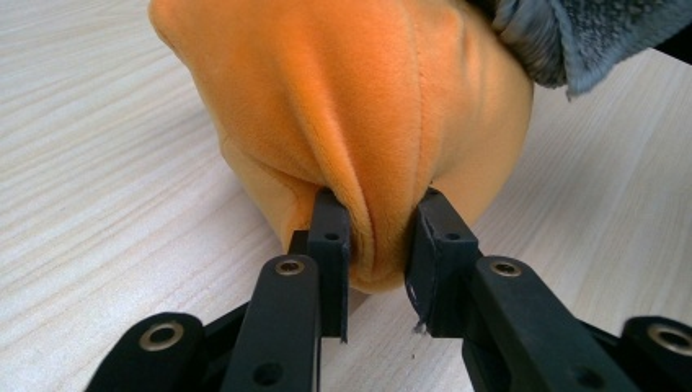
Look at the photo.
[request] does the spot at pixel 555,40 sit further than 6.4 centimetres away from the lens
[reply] Yep
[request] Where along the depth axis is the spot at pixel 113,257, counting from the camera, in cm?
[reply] It's 13.9 centimetres away.
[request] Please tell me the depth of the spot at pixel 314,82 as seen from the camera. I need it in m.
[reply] 0.075 metres or so.
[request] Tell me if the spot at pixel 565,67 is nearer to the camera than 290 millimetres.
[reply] Yep
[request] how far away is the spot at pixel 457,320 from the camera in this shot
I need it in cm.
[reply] The camera is 7.5 centimetres from the spot at pixel 457,320.
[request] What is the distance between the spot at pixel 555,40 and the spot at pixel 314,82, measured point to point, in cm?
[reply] Around 8.8 centimetres, point to point.
